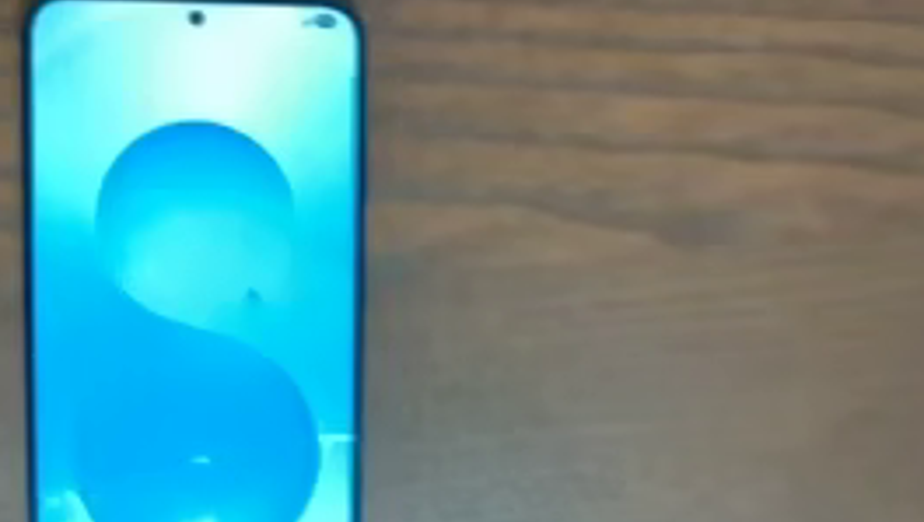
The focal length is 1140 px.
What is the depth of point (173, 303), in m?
0.254
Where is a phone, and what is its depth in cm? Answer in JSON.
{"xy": [197, 71], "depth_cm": 25.0}
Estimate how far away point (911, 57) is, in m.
0.282
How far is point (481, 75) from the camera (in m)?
0.268
